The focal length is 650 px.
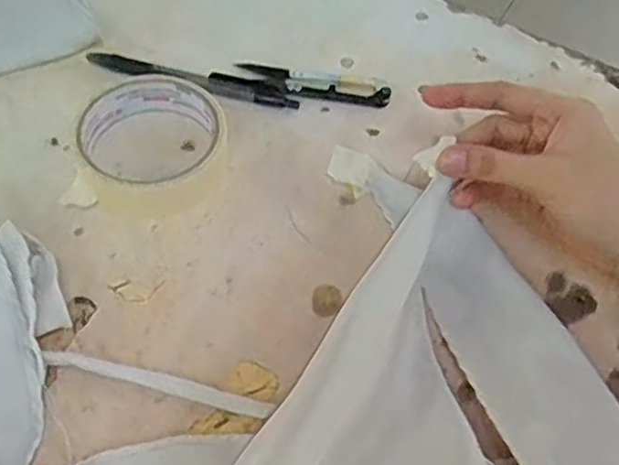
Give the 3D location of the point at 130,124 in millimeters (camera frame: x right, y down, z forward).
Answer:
(-110, -66, 400)

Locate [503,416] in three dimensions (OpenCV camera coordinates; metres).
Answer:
(0.090, 0.086, 0.305)

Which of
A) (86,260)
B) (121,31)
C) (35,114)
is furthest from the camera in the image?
(121,31)

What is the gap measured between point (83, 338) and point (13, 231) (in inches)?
2.56

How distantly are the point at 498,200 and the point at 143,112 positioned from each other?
223 mm

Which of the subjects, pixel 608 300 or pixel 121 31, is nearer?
pixel 608 300

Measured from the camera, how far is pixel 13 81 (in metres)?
0.41

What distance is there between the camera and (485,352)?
1.069 feet

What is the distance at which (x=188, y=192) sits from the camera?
1.234 feet

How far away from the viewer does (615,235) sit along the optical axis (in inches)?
12.95

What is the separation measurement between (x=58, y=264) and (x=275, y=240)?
0.12 meters

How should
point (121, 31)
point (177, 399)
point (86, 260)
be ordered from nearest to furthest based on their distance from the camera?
point (177, 399), point (86, 260), point (121, 31)

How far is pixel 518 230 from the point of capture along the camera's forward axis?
37.8 cm

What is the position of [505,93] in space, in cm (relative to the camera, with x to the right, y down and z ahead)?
(10.8, -7.6, 36.1)

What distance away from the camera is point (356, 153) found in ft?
1.28

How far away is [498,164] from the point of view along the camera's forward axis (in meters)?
0.34

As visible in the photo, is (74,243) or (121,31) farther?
(121,31)

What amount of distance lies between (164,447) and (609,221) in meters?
0.24

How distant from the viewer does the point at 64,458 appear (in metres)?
0.29

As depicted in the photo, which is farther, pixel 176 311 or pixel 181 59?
pixel 181 59

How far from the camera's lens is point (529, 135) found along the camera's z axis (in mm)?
361

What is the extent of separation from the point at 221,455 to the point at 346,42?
0.29m

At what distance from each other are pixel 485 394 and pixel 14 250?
0.24 meters
